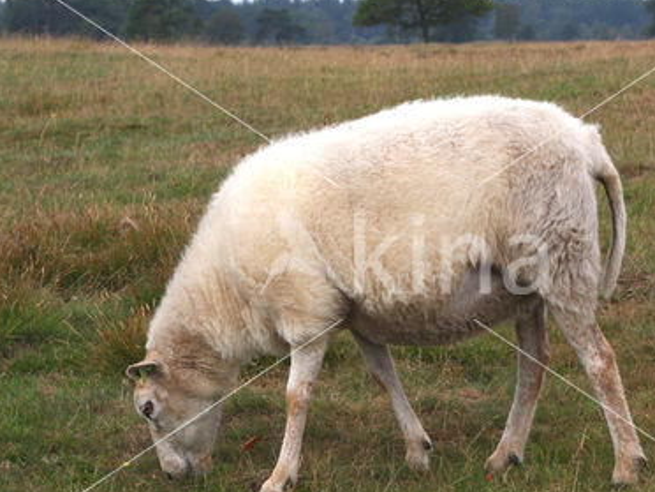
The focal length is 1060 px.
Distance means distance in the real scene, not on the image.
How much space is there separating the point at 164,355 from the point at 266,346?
61cm

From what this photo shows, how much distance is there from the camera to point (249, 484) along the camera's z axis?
18.4ft

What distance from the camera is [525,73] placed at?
16.5 m

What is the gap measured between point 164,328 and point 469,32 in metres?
57.5

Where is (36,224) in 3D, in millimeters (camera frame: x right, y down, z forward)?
(-2374, -172, 8850)

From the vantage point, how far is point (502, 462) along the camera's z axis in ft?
18.1

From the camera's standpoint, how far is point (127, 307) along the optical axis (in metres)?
7.95

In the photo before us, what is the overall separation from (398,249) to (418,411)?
1.61 m

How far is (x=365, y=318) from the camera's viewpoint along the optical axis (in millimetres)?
5541

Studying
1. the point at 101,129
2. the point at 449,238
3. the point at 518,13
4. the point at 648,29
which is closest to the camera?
the point at 449,238

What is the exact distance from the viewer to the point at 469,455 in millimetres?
5738

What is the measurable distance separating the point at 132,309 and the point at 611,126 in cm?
679

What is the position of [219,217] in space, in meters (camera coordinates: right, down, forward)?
(-0.59, -0.15, 5.81)

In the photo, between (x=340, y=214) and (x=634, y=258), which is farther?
(x=634, y=258)

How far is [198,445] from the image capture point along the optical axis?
5.91m

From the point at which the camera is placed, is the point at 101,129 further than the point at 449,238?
Yes

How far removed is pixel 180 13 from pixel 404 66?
3972cm

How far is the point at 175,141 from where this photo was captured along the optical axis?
42.8 ft

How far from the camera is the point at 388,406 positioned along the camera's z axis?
6538 millimetres

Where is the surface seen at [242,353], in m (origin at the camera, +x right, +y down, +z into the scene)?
(-0.47, 0.59, 5.87)

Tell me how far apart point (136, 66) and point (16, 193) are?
877 cm

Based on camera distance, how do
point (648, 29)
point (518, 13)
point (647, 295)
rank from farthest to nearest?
point (518, 13) > point (648, 29) > point (647, 295)

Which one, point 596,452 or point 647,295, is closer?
point 596,452
